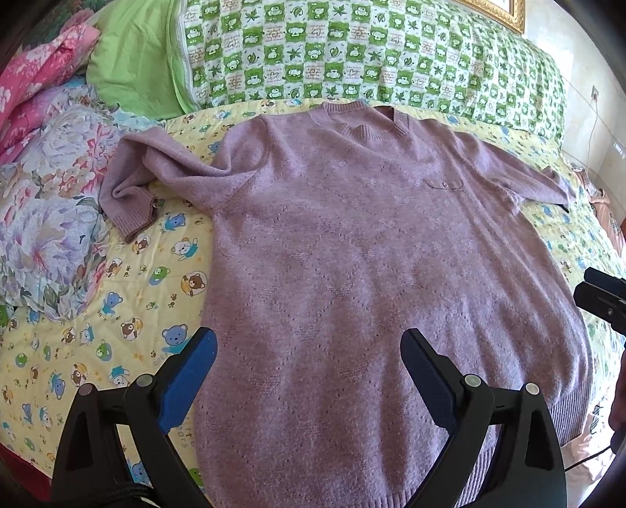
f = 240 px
The camera sees the yellow bear-print sheet at (x=117, y=312) at a depth of 0.21 m.
The camera is separated from the point at (x=430, y=179) by 0.33 m.
The point at (x=501, y=256) has a depth from the camera of 0.25 m.
The distance of the yellow bear-print sheet at (x=117, y=312) from the purple knit sweater at (x=352, y=253) is about 0.28 m.
The camera sees the purple knit sweater at (x=352, y=253) at a depth of 0.25 m.
As far as I can tell, the point at (x=504, y=270) is 0.23 m from the camera.
